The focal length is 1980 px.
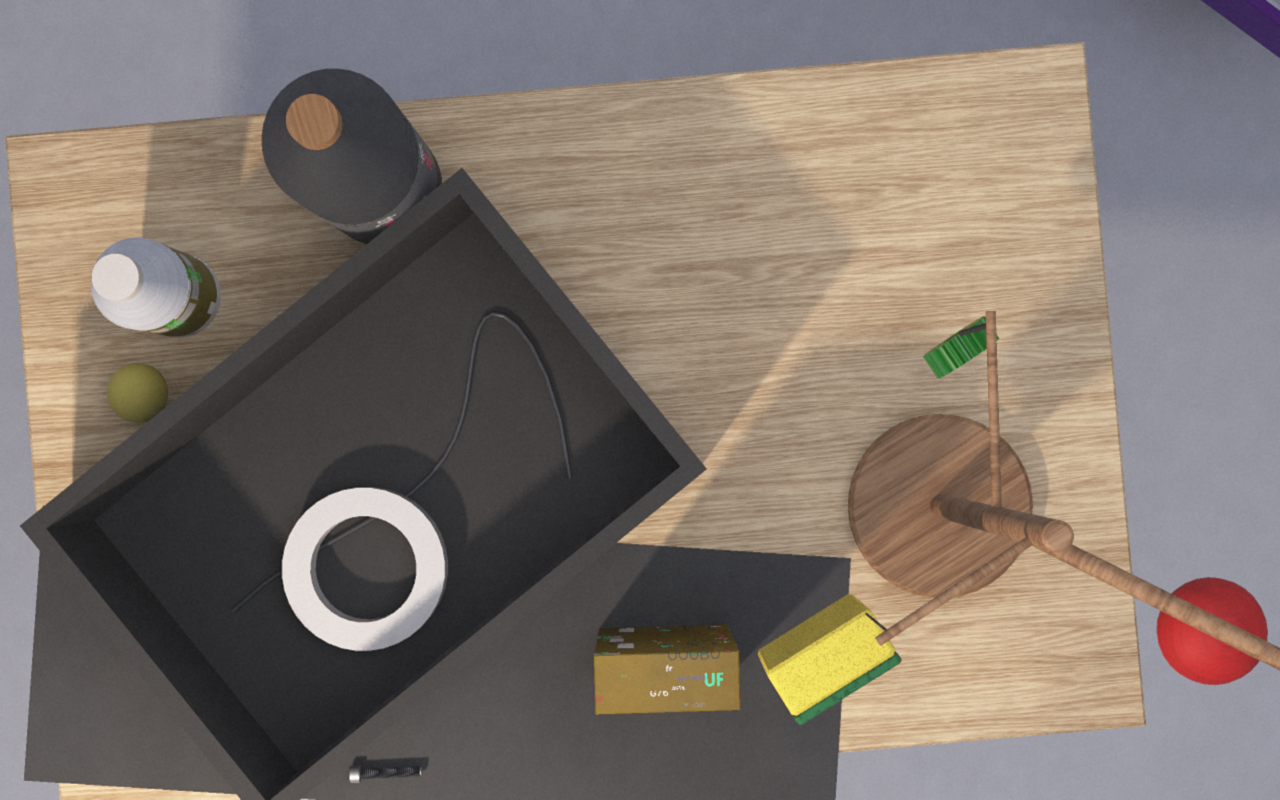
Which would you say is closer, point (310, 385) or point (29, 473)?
point (310, 385)

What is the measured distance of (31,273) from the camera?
144.5cm

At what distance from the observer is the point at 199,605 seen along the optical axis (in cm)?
143.8

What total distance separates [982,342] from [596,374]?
28.9cm

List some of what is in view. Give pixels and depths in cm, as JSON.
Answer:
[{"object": "bolt", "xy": [382, 772], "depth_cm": 143.0}, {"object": "ball", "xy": [137, 392], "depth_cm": 140.1}]

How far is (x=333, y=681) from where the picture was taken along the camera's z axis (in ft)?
4.72

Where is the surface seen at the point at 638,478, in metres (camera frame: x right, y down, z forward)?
(-0.001, 0.057, 1.440)

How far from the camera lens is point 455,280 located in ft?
4.73

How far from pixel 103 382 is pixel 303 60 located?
0.90m

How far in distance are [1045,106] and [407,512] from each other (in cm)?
54.9

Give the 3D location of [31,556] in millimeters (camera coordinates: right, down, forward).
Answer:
(-693, 178, 2258)

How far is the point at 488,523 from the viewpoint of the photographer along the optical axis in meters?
1.44

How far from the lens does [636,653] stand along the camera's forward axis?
127.2 cm

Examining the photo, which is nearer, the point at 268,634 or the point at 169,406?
the point at 169,406

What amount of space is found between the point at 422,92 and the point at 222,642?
0.98 metres

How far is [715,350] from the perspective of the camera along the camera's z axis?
144.5 centimetres

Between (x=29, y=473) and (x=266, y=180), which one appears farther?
(x=29, y=473)

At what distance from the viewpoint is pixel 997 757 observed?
2256mm
